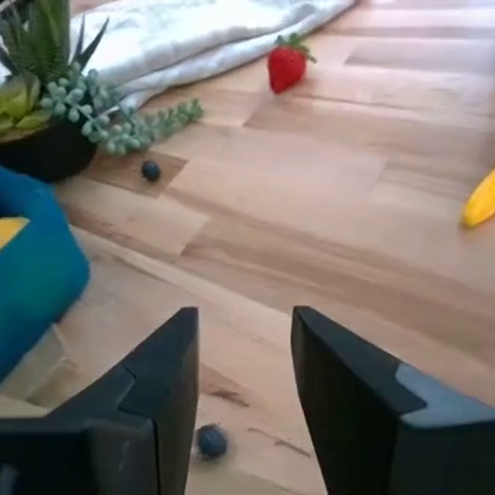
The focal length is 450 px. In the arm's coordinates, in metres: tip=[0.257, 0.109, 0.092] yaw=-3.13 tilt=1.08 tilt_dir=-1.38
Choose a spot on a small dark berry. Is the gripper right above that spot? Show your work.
Small dark berry: at (211, 440)
Going straight down, the gripper lands at: (315, 448)
Gap right in the picture ~ -0.043 m
Gap up in the picture ~ 0.003 m
Picture right, in the arm's axes = (cos(yaw), sin(yaw)) = (cos(-3.13), sin(-3.13)) = (-1.000, -0.012)
Picture up, in the arm's axes = (-sin(yaw), cos(yaw)) = (0.012, -1.000)
Move = gap right * picture right + gap up * picture up = -0.043 * (-1.000, -0.012) + 0.003 * (0.012, -1.000) = (0.043, -0.002) m
Target = tip + move = (0.257, 0.109) + (0.043, -0.002) = (0.300, 0.107) m
Distance to move = sqrt(0.043**2 + (-0.002)**2) = 0.043 m
Lined up (within 0.02 m)? 0.043 >= 0.02, so no
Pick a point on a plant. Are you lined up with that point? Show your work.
Plant: at (83, 98)
Going straight down, the gripper lands at: (315, 448)
Gap right in the picture ~ -0.132 m
Gap up in the picture ~ 0.252 m
Picture right, in the arm's axes = (cos(yaw), sin(yaw)) = (cos(-3.13), sin(-3.13)) = (-1.000, -0.012)
Picture up, in the arm's axes = (-sin(yaw), cos(yaw)) = (0.012, -1.000)
Move = gap right * picture right + gap up * picture up = -0.132 * (-1.000, -0.012) + 0.252 * (0.012, -1.000) = (0.135, -0.250) m
Target = tip + move = (0.257, 0.109) + (0.135, -0.250) = (0.392, -0.141) m
Distance to move = sqrt(0.135**2 + (-0.250)**2) = 0.284 m
Lined up (within 0.02 m)? 0.284 >= 0.02, so no
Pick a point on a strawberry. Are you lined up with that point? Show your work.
Strawberry: at (290, 55)
Going straight down, the gripper lands at: (315, 448)
Gap right in the picture ~ 0.026 m (measured parallel to the ground, though from here the point appears left of the landing spot)
Gap up in the picture ~ 0.285 m
Picture right, in the arm's axes = (cos(yaw), sin(yaw)) = (cos(-3.13), sin(-3.13)) = (-1.000, -0.012)
Picture up, in the arm's axes = (-sin(yaw), cos(yaw)) = (0.012, -1.000)
Move = gap right * picture right + gap up * picture up = 0.026 * (-1.000, -0.012) + 0.285 * (0.012, -1.000) = (-0.023, -0.285) m
Target = tip + move = (0.257, 0.109) + (-0.023, -0.285) = (0.234, -0.176) m
Distance to move = sqrt((-0.023)**2 + (-0.285)**2) = 0.286 m
Lined up (within 0.02 m)? 0.286 >= 0.02, so no
